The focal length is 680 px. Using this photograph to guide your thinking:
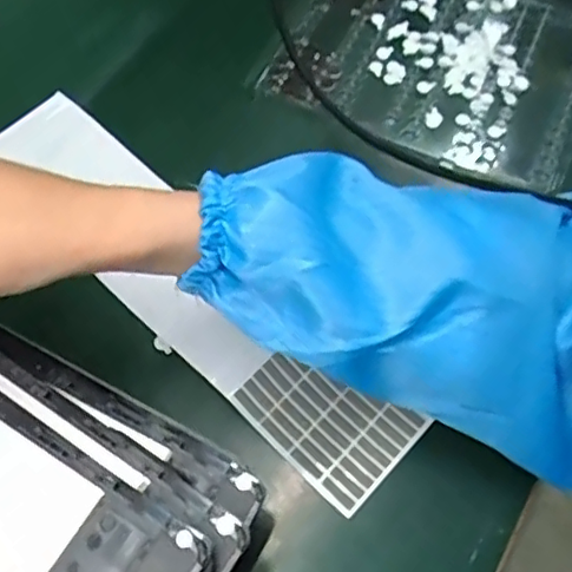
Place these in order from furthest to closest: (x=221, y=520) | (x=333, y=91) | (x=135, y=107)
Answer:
(x=135, y=107) > (x=333, y=91) > (x=221, y=520)

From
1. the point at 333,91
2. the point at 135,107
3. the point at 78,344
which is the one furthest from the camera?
the point at 135,107

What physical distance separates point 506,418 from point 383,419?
75 mm

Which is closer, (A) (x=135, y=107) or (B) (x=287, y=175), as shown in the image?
(B) (x=287, y=175)

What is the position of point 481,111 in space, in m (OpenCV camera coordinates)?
(0.129, -0.115, 0.444)

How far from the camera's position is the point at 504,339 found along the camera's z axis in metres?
0.287

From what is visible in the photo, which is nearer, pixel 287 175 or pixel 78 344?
pixel 287 175

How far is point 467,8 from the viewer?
48.5 centimetres

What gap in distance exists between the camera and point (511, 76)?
450mm

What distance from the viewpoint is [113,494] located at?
25.1 cm

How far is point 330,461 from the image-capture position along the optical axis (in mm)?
353

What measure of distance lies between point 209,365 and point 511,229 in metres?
0.170

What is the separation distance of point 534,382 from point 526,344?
21mm

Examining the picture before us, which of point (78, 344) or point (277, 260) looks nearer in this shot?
point (277, 260)

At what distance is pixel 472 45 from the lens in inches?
18.38

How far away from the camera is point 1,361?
11.60 inches

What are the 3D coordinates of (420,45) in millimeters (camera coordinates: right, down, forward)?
(93, -167, 468)

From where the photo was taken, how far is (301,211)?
271 mm

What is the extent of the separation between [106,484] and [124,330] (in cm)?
14.3

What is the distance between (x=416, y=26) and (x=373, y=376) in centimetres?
29.0

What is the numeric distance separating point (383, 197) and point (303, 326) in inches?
2.64

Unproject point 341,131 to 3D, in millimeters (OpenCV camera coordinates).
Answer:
(35, -98, 432)

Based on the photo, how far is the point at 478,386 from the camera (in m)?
0.295
